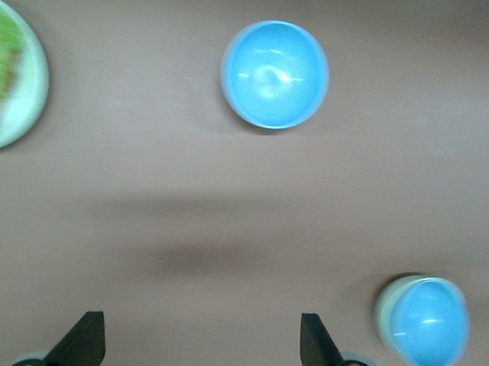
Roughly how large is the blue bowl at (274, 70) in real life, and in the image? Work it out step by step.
Physical size ≈ 13.6 cm
Opposite edges: (274, 21), (274, 128)
Size in pixels = 128 - 21 = 107 px
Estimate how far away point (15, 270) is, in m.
0.468
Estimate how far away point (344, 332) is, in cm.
55.6
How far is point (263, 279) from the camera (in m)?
0.521
